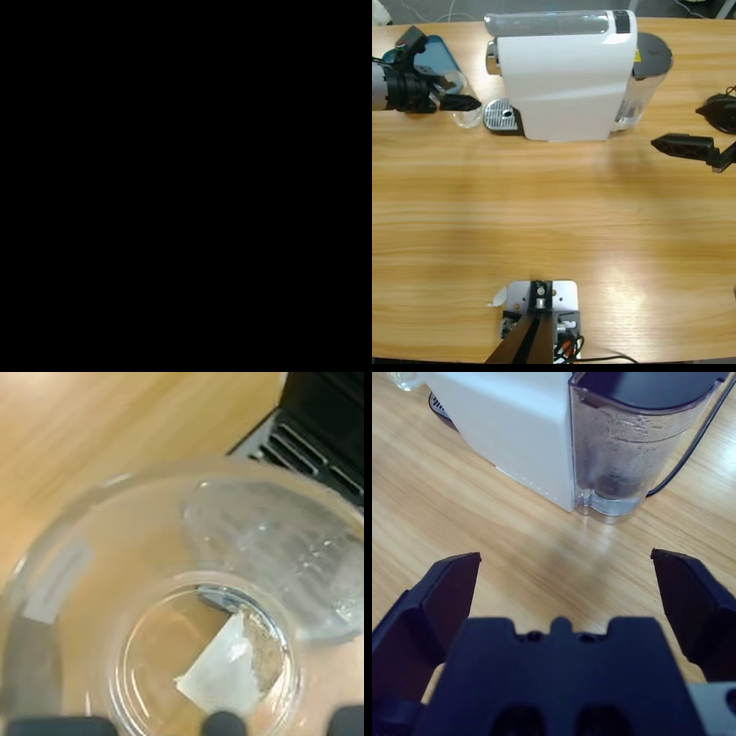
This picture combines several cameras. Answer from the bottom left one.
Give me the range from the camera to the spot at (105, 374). The distance between the lens and the spot at (105, 374) is 9.3 inches.
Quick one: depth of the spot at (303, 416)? Measured from the camera, the spot at (303, 416) is 7.5 inches away.
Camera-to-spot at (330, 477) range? From the lens, the spot at (330, 477) is about 7.5 inches away.
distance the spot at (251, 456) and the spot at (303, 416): In the real scene, the spot at (251, 456) and the spot at (303, 416) are separated by 1.0 inches, point to point.
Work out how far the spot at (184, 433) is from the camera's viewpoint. The spot at (184, 433) appears at a camera distance of 8.9 inches.
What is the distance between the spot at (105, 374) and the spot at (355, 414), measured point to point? Taking depth into account, the spot at (105, 374) and the spot at (355, 414) are 4.8 inches apart.
